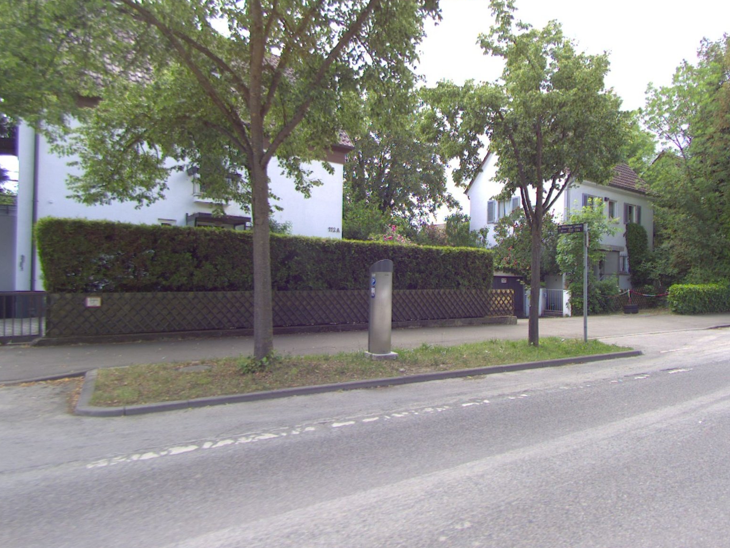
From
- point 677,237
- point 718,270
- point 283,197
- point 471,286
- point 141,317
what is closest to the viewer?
point 141,317

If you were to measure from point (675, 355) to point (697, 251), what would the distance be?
53.4 feet

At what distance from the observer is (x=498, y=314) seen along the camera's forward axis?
47.9ft

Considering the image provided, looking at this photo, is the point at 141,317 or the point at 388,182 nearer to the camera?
the point at 141,317

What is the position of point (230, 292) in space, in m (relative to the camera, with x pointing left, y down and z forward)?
(3.02, 0.40, 10.76)

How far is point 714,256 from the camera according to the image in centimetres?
2198

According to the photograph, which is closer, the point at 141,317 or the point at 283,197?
the point at 141,317

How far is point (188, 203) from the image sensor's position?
1547cm

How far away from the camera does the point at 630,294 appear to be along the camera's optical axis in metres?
23.2

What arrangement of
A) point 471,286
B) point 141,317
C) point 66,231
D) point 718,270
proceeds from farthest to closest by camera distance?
point 718,270, point 471,286, point 141,317, point 66,231

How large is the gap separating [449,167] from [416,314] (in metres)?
4.19

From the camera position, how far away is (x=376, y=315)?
29.5 ft

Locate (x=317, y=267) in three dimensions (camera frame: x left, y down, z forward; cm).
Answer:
(117, -16, 1177)

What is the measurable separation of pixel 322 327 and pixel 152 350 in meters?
4.14

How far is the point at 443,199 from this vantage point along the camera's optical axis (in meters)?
31.6

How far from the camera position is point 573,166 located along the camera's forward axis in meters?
9.93

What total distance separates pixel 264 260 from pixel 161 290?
401 centimetres

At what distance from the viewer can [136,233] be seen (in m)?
9.81

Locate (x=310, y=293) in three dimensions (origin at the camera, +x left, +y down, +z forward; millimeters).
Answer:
(1329, 457, 11707)

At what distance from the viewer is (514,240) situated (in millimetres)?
23042

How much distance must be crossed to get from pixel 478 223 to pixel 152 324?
2176 cm

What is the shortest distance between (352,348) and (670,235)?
77.6 ft

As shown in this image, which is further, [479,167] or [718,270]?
[718,270]
